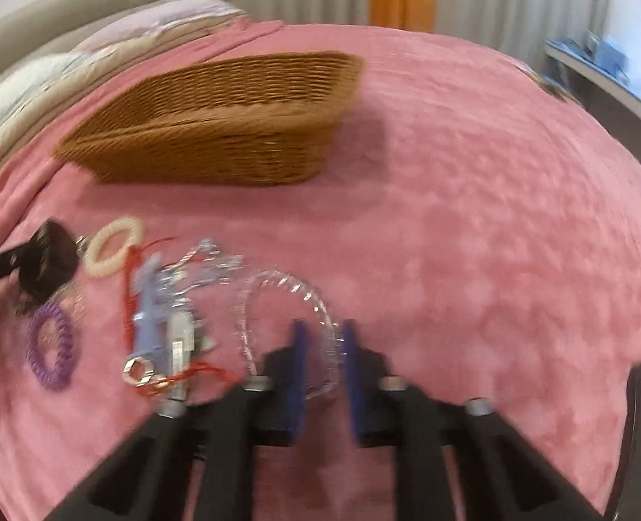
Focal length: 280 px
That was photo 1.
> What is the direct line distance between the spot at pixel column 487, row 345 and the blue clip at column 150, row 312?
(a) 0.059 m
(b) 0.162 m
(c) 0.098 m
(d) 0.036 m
b
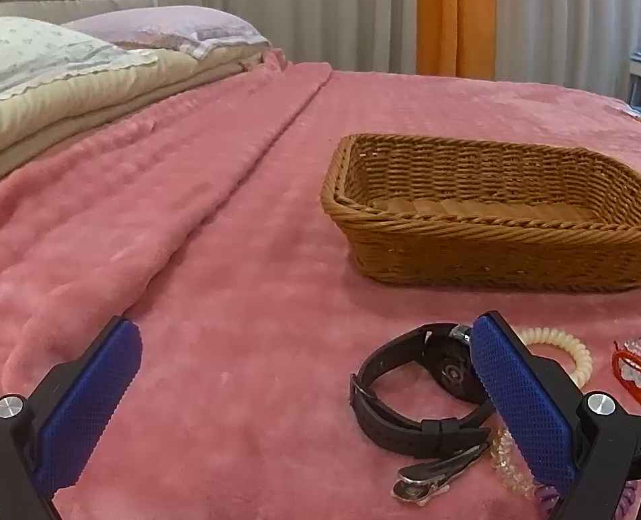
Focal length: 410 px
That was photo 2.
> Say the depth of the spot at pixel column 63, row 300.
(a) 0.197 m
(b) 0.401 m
a
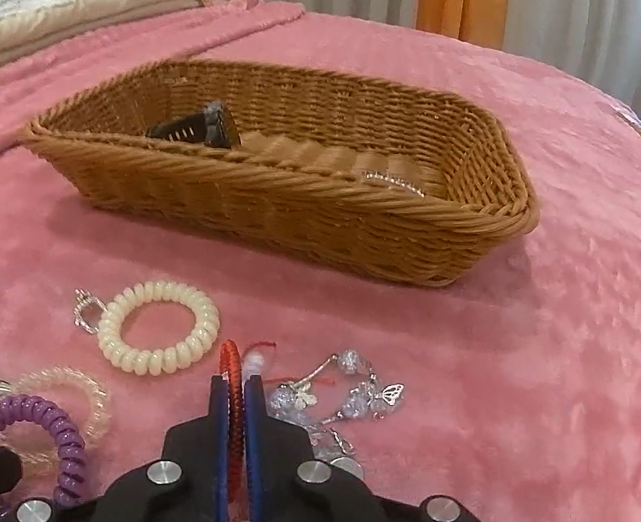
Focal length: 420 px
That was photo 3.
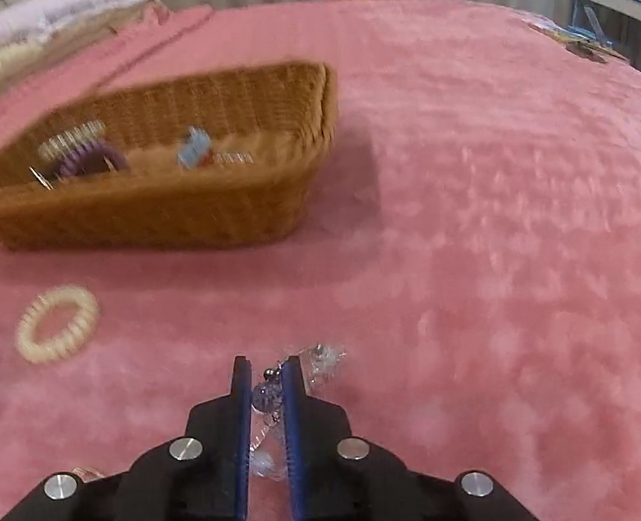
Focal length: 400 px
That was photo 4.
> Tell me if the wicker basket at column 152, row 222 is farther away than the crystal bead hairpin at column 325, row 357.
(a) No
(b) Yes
b
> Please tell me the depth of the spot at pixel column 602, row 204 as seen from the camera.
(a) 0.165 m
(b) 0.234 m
b
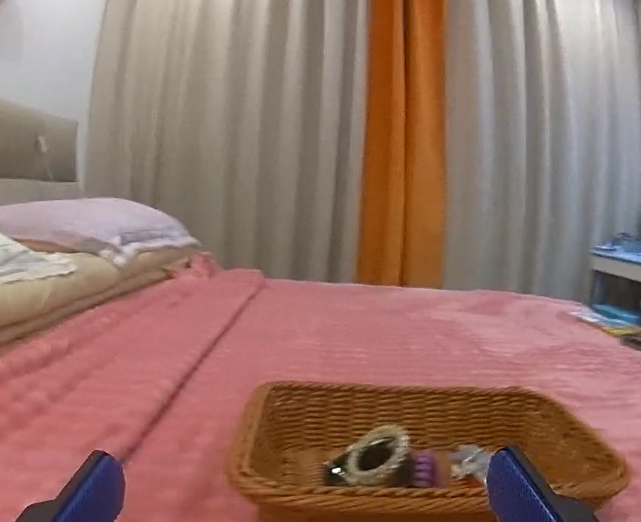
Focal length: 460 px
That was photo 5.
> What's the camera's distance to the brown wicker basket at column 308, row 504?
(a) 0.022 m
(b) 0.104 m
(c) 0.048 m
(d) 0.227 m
d
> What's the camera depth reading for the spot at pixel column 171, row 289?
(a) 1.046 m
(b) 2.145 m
a
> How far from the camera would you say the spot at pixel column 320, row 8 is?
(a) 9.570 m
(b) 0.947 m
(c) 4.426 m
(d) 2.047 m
d
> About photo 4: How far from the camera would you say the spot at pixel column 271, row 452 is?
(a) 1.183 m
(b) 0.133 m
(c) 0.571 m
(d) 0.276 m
b
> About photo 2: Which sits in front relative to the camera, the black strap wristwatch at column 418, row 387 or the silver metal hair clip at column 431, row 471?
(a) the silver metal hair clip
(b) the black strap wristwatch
a
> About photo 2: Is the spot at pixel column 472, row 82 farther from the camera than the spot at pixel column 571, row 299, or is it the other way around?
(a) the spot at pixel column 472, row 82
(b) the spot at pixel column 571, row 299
a
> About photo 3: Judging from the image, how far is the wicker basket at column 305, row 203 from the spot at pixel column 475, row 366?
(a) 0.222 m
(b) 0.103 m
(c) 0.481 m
b
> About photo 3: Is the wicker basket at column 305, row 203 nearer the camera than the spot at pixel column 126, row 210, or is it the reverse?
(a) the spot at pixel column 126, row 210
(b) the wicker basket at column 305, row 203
b
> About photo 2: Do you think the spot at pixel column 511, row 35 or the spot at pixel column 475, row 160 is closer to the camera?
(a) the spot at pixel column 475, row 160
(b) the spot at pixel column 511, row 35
a
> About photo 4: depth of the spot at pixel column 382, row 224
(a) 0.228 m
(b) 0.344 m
a
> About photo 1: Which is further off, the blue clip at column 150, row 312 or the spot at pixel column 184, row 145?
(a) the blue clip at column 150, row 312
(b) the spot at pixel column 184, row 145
b
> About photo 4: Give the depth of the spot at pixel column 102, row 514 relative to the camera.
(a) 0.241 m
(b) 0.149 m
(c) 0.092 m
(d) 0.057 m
d
